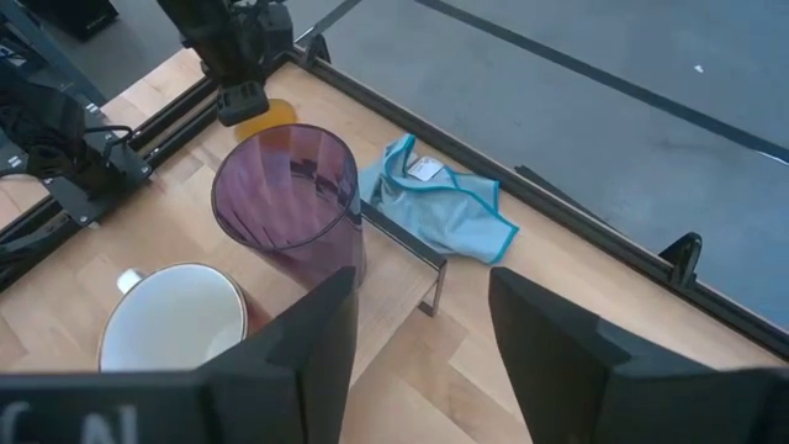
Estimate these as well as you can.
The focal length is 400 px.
For the fingers to point straight at the red mug, how much horizontal and vertical travel is needed, in centimetres? Return JSON. Use signs: + is right and down.

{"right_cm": -14.8, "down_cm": 9.6}

Compute the distance along the gripper's forward axis from the finger tips to the tumbler. Give it in centimetres. Return JSON.

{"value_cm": 21.1}

Left or right of the claw is the tumbler? Return JSON.

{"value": "left"}

Can you confirm the teal cloth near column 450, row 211 lies to the right of the end effector? Return JSON.

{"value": true}

How much more must the gripper move forward for its fingers to be level with the red mug, in centimetres? Return JSON.

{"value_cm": 11.2}

